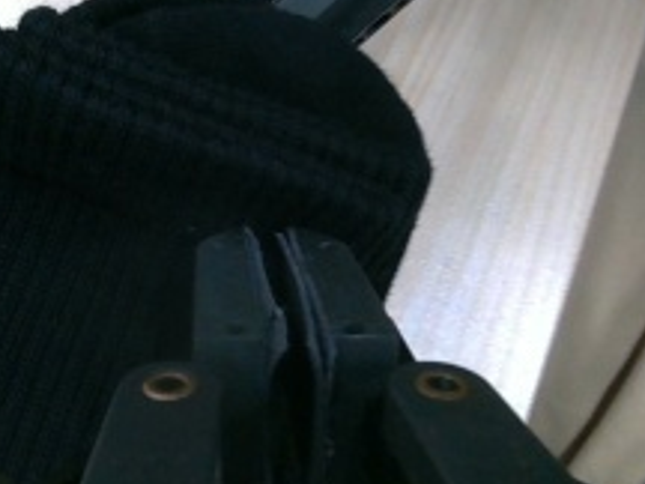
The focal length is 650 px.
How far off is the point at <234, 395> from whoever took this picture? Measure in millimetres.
Approximately 76 millimetres.
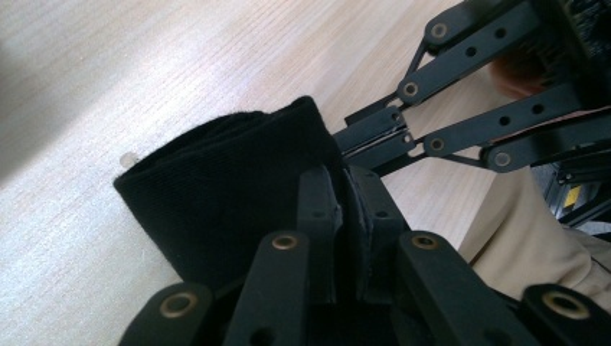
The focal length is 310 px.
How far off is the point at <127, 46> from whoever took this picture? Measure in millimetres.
Approximately 127 millimetres.
